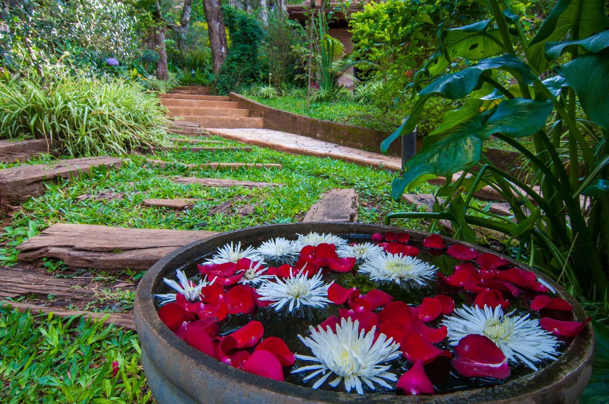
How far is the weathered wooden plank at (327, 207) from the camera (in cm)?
218.8
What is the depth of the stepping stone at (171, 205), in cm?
249.6
